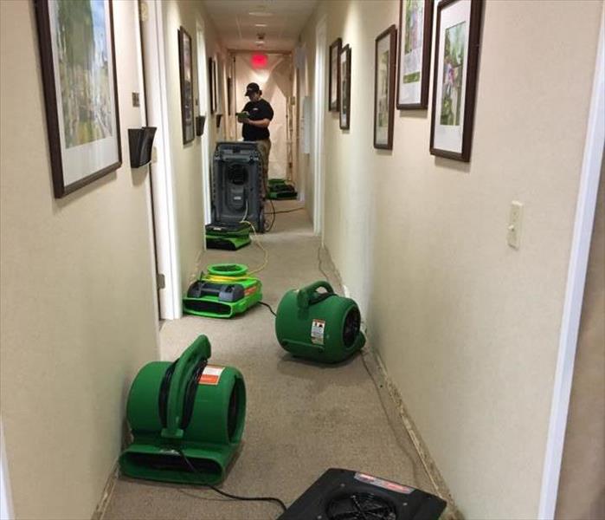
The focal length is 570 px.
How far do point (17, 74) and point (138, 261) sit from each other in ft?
4.26

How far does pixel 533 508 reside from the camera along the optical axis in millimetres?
1348

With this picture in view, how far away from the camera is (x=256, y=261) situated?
542 centimetres

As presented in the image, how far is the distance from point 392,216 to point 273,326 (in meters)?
1.33

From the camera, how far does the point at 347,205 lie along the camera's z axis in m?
4.25

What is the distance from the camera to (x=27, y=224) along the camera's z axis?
1.38m

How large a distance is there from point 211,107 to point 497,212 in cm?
589

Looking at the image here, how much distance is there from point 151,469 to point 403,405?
116cm

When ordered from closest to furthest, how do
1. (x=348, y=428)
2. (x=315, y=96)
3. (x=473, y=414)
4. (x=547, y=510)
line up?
(x=547, y=510) < (x=473, y=414) < (x=348, y=428) < (x=315, y=96)

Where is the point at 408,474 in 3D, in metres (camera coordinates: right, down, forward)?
(0.41, 0.83, 2.21)

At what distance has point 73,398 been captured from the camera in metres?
1.69

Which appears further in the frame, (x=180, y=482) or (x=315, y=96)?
(x=315, y=96)

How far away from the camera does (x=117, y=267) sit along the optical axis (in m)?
2.20

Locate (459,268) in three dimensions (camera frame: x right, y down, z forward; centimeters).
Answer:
(52, 3, 189)

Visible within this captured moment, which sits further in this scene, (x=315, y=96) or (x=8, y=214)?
(x=315, y=96)

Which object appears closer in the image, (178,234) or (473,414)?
(473,414)

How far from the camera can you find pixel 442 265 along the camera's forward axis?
2.06m

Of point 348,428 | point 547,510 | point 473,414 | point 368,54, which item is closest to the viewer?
point 547,510

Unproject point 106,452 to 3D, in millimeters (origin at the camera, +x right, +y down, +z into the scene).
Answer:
(-704, 690, 2055)

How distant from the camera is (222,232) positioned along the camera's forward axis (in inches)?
235

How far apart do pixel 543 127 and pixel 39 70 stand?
1242mm

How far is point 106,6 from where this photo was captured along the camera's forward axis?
2051 millimetres

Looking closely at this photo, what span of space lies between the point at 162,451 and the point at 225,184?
4.66 metres
